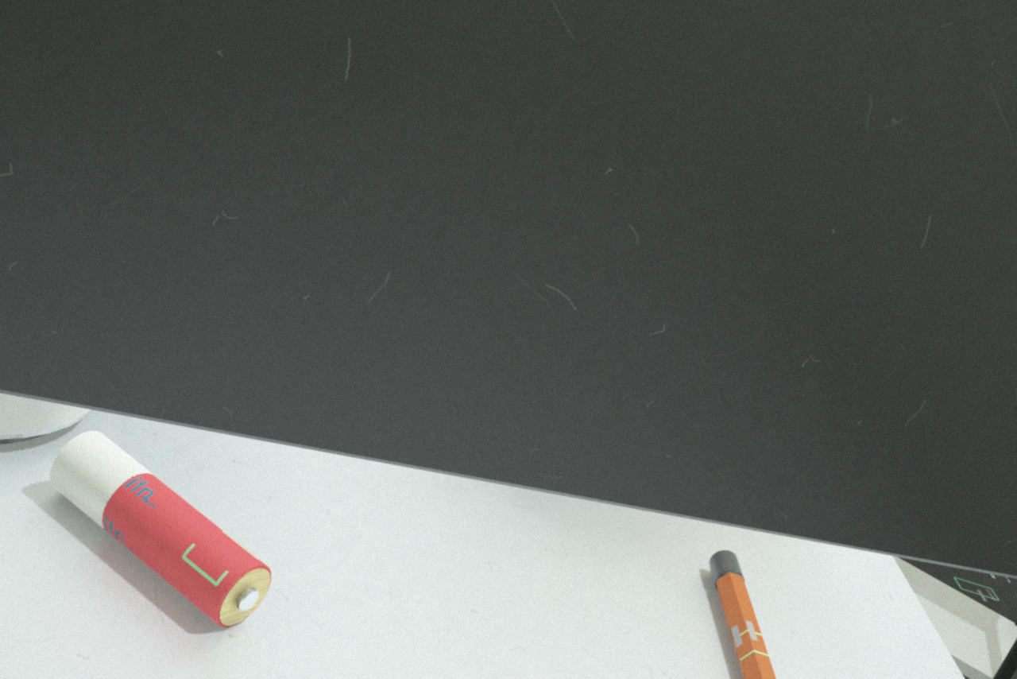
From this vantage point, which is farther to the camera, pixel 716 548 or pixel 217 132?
pixel 716 548

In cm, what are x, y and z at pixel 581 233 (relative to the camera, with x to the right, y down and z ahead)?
(0.9, -1.3, 19.8)

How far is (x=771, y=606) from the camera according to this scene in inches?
15.63

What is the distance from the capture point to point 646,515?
0.42 metres

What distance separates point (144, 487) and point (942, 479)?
0.15 metres

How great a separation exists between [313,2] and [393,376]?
50 millimetres

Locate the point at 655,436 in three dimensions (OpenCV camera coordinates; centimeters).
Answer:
(2.0, 1.3, 21.7)

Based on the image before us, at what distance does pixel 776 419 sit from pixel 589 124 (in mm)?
56

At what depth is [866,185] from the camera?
0.682ft

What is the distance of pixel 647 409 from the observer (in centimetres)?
21.4

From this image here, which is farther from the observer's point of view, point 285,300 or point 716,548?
point 716,548

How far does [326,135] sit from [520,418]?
4.9 centimetres

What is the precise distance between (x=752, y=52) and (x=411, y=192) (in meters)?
0.05

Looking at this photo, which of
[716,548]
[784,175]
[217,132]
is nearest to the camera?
[217,132]

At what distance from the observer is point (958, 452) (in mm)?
235

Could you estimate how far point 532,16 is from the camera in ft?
0.60

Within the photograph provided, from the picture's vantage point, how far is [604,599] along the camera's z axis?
1.205ft

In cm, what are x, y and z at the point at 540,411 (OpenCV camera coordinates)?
(0.4, 1.0, 20.9)

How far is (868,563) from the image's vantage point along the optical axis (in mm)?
445

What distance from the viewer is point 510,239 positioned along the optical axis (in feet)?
0.64

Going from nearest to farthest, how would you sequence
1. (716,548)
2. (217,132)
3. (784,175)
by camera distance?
(217,132) < (784,175) < (716,548)

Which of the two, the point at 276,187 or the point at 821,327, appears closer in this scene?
the point at 276,187
